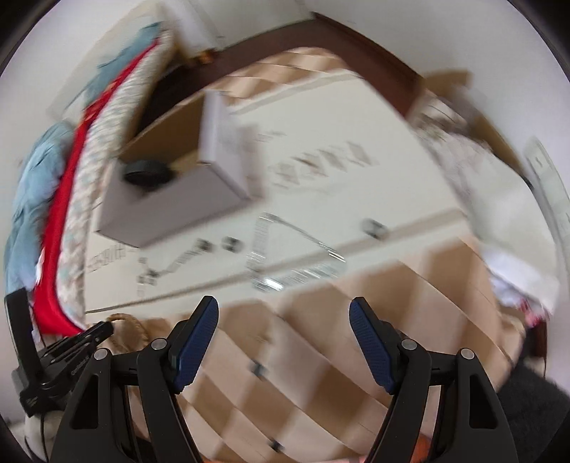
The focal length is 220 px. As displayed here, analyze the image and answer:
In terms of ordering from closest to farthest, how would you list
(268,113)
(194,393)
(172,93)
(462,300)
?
(462,300) → (194,393) → (268,113) → (172,93)

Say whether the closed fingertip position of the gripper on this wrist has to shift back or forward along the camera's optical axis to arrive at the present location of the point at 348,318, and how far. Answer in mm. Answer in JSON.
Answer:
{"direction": "forward", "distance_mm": 29}

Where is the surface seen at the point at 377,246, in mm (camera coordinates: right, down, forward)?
(76, 4, 167)

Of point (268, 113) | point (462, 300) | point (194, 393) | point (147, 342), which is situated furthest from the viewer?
point (268, 113)

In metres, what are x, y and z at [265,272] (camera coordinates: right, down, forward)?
(-0.015, 0.027, 0.189)

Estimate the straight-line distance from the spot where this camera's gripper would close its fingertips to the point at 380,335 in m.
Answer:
0.067

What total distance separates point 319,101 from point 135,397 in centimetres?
46.4

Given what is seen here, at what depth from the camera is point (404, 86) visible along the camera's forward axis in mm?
721

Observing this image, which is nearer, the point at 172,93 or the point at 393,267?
the point at 393,267

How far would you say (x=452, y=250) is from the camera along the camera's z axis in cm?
14.5

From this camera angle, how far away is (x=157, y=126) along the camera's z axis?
0.212 m

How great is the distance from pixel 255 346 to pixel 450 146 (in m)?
0.589

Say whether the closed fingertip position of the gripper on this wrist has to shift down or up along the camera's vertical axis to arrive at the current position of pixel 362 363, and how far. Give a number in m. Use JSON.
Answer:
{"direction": "down", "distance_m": 0.058}

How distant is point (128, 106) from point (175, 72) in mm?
1433

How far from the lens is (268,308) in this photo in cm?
18.0

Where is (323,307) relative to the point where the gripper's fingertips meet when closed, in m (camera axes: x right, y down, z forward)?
(0.031, 0.015, 0.038)

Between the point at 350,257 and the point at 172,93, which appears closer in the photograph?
the point at 350,257

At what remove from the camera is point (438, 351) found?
12.7 centimetres

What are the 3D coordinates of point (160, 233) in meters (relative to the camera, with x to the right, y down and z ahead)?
(-0.141, -0.010, 0.227)

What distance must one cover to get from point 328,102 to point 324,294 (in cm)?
21.9

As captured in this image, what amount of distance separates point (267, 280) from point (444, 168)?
494 millimetres

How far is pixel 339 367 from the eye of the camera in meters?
0.149

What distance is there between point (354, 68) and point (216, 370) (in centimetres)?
128.5

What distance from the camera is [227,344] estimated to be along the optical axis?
0.181 meters

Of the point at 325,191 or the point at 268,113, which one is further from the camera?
the point at 268,113

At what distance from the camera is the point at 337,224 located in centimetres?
18.2

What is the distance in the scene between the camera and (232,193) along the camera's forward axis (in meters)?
0.190
